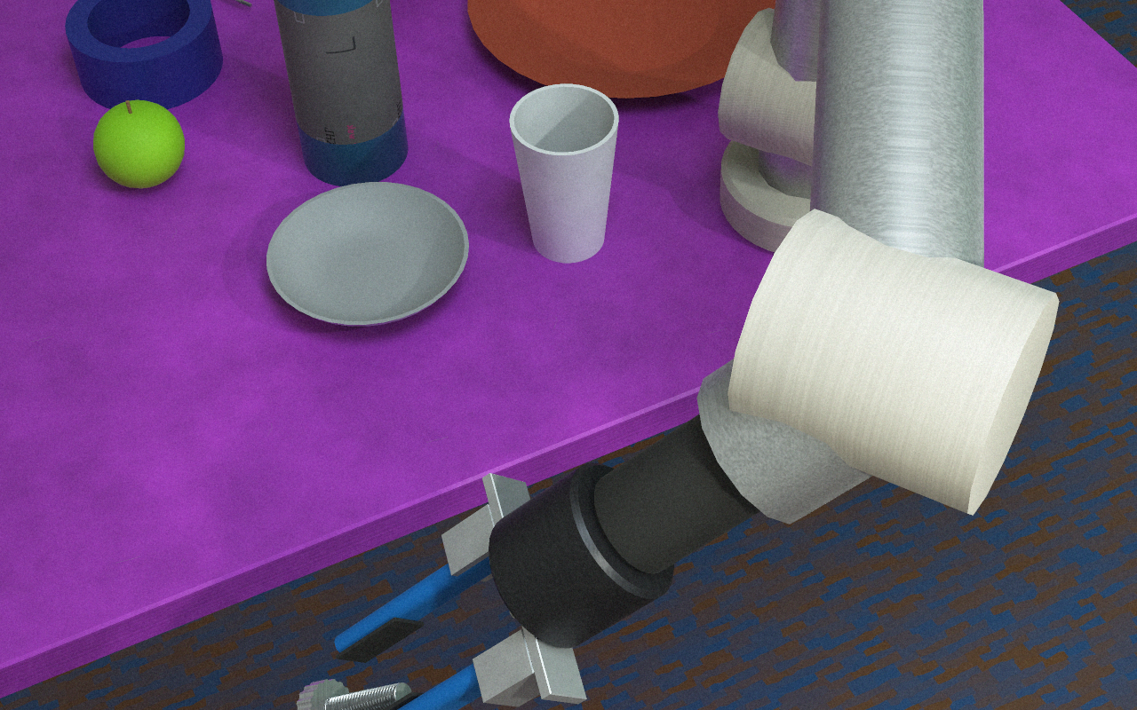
distance camera to the cup at (x=567, y=177) (metres): 1.11
camera distance difference the point at (x=837, y=500) vs the bowl at (x=367, y=254) (metres): 0.89
the point at (x=274, y=21) or the bolt at (x=343, y=700) farther away: point at (x=274, y=21)
